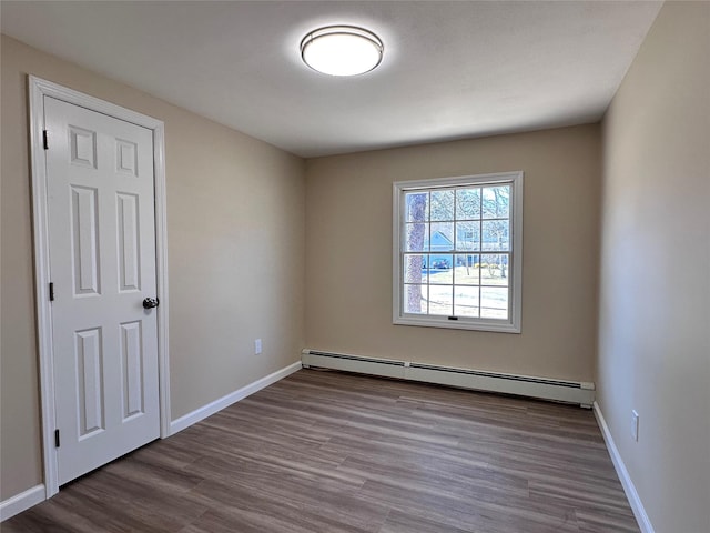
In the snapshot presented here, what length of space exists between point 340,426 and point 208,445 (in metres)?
0.95

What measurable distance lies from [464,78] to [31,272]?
8.79 ft

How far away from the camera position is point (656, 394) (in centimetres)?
166

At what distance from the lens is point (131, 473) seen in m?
2.26

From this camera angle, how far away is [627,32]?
5.93ft

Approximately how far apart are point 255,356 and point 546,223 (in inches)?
117

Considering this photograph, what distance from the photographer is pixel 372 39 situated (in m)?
1.84

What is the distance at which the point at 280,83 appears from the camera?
93.3 inches

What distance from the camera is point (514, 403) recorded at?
3.29 m

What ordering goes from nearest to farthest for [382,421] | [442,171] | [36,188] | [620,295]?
[36,188] → [620,295] → [382,421] → [442,171]

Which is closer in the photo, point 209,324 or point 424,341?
point 209,324

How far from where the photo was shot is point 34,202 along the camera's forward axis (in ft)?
6.35

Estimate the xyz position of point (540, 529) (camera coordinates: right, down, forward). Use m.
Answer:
(0.90, 1.27, 1.79)

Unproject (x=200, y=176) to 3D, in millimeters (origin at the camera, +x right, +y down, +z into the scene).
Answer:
(-1228, -717, 2943)

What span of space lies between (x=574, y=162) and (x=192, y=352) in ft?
11.7

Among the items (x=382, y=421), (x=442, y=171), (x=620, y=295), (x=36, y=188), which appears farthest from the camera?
(x=442, y=171)

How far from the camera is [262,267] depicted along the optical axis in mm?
3672

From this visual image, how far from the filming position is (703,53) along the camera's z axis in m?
1.24

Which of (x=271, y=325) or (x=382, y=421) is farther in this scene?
(x=271, y=325)

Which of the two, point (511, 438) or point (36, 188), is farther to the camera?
point (511, 438)

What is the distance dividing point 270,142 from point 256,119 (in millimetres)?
650

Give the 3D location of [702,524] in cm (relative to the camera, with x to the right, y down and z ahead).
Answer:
(112, 83, 119)

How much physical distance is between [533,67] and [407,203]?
1875 mm
